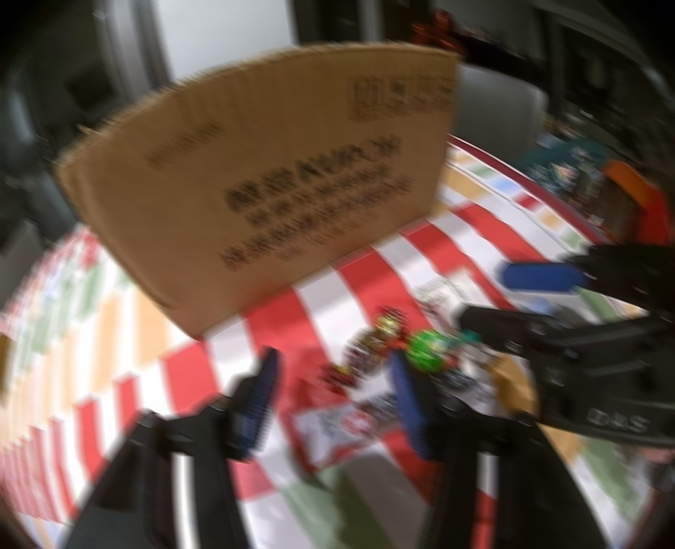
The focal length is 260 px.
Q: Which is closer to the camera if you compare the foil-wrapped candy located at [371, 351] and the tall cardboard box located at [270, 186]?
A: Of the foil-wrapped candy located at [371, 351] and the tall cardboard box located at [270, 186], the one in front from the camera's view is the tall cardboard box.
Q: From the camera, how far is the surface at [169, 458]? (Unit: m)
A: The surface at [169, 458] appears at a camera distance of 0.060 m.
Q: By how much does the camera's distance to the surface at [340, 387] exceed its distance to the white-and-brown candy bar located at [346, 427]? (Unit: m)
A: From the camera, the surface at [340, 387] is more distant than the white-and-brown candy bar located at [346, 427] by 0.028 m.
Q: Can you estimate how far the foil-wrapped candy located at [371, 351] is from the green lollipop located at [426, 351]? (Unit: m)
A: Measured in 3D, the distance from the green lollipop located at [426, 351] to the foil-wrapped candy located at [371, 351] is 0.030 m.
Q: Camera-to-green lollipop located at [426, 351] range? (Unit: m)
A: The distance between the lens and the green lollipop located at [426, 351] is 0.129 m.
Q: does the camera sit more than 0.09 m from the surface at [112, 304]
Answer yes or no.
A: Yes.
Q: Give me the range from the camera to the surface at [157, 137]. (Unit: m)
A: Measured from the camera, the surface at [157, 137] is 0.070 m away.
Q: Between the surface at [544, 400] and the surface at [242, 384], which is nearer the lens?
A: Of the surface at [242, 384] and the surface at [544, 400], the camera is closer to the surface at [544, 400].
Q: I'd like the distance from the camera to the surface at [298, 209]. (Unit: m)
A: By my estimate, the surface at [298, 209] is 0.138 m from the camera.
